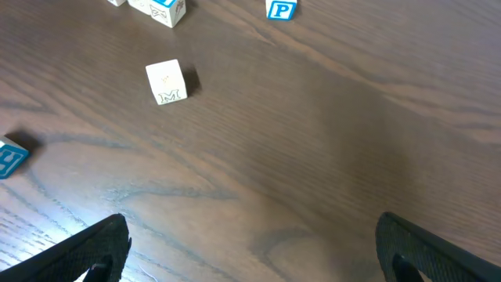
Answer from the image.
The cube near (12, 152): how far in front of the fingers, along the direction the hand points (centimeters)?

About 12 cm

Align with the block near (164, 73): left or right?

Left

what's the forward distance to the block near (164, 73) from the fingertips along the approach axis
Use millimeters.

About 171 mm

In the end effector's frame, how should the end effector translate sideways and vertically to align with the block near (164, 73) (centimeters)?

8 cm to the left, 3 cm up

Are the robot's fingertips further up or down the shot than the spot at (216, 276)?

Up

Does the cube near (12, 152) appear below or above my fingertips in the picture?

Above

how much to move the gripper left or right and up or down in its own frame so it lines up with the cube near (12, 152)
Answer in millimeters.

199 mm to the left, 26 mm down

